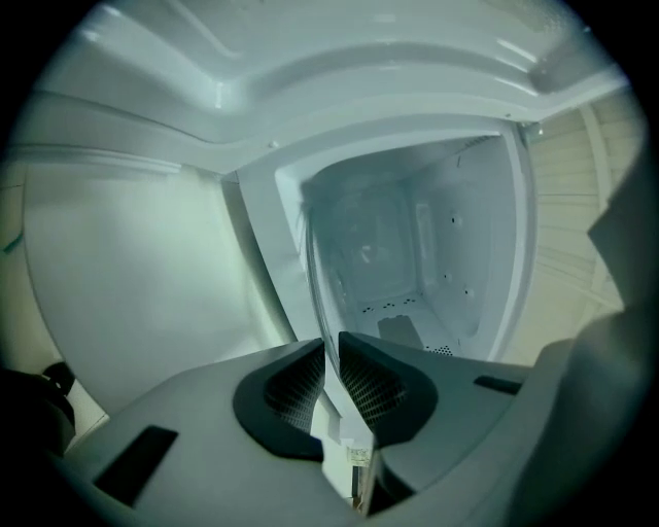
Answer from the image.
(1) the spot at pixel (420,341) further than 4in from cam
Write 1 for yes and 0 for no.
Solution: 1
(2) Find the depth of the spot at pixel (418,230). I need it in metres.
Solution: Estimated at 0.306m.
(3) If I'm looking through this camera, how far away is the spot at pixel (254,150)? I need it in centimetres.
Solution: Approximately 6.9cm.
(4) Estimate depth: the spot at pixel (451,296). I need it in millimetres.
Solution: About 247mm.
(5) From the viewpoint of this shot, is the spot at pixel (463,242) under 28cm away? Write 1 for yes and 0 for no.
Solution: 1
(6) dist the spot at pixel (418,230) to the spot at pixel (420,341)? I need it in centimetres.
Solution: Close to 22.7cm.
